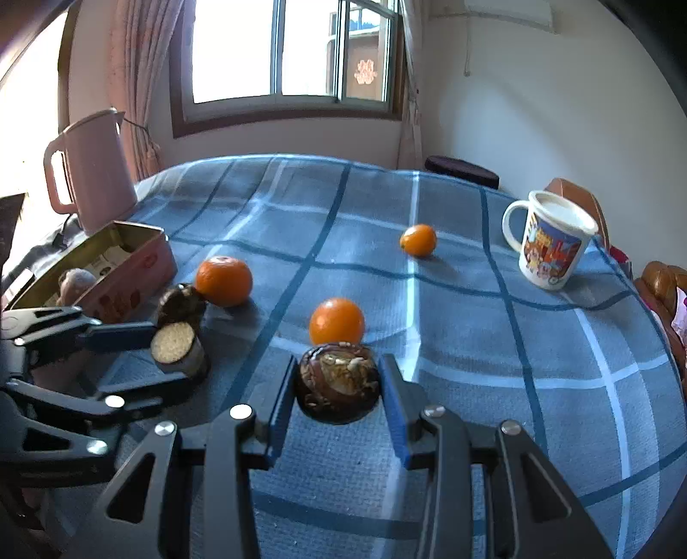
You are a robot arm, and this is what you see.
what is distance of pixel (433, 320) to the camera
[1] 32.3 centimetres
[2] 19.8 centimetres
[2] 19.8 centimetres
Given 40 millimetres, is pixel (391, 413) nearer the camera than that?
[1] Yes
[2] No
[2] No
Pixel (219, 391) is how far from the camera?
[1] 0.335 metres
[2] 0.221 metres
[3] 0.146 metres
[3] 0.146 metres
